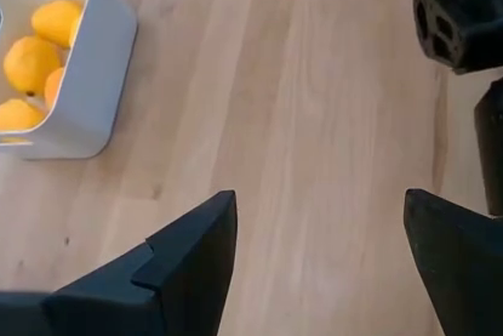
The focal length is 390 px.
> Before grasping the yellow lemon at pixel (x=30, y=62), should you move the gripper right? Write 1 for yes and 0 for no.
0
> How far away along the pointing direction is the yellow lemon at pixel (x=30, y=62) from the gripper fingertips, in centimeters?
31.7
